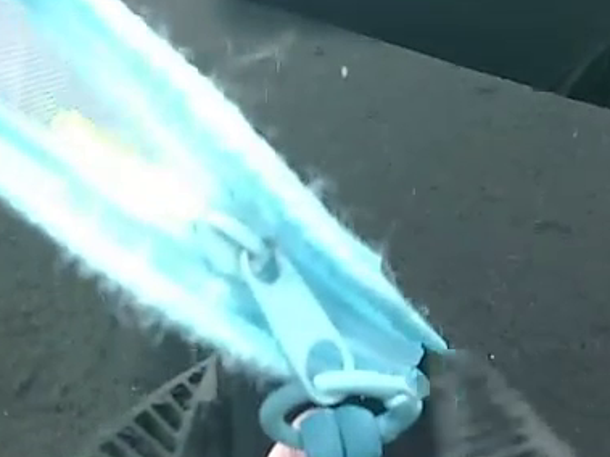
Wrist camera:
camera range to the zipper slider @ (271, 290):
11.9cm
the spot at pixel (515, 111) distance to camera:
41.0cm
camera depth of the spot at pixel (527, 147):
38.6cm
